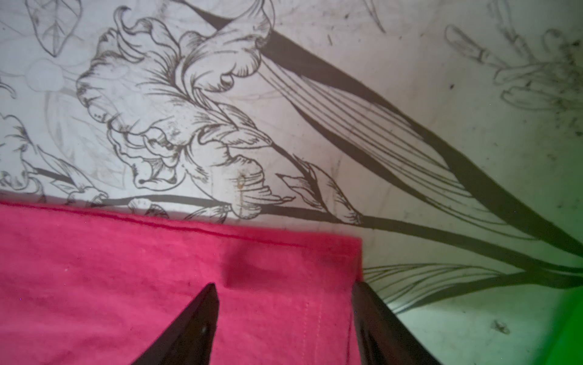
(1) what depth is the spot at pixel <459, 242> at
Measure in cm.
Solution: roughly 8.9 cm
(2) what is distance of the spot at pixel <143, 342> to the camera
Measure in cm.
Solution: roughly 11.6 cm
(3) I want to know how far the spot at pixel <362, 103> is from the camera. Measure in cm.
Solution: roughly 8.6 cm
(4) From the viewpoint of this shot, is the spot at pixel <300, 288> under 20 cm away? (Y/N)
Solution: Y
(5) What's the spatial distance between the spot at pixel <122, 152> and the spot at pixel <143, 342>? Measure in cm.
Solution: roughly 10.0 cm
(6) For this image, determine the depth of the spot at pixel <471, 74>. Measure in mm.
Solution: roughly 80 mm
